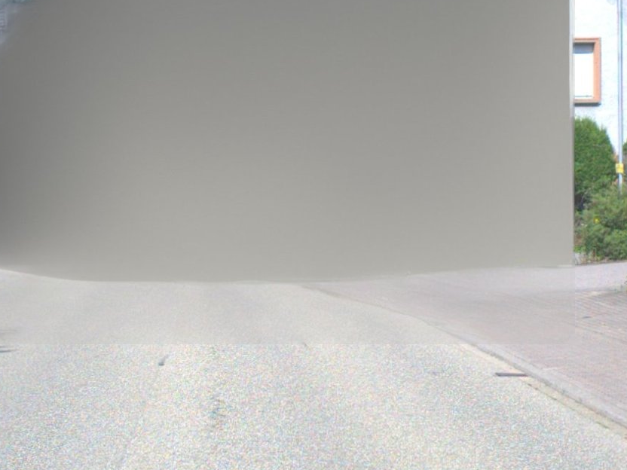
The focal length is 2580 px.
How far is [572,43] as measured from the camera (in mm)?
69221

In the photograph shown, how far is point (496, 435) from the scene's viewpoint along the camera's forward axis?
721 inches

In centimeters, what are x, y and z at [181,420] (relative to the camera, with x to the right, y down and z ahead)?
(-98, 136, 1908)

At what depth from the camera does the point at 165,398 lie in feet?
69.2

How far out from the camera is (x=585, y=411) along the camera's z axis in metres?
20.7

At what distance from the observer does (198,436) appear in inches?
700

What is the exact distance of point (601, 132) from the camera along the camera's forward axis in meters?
64.5

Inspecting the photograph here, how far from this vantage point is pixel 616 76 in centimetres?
6962

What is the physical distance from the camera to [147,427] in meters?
18.4

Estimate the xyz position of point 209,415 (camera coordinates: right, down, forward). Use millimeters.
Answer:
(-798, 1367, 19706)

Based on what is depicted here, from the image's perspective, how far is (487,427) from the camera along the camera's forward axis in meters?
18.9

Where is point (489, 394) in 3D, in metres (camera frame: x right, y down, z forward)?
(1.54, 1.38, 22.57)
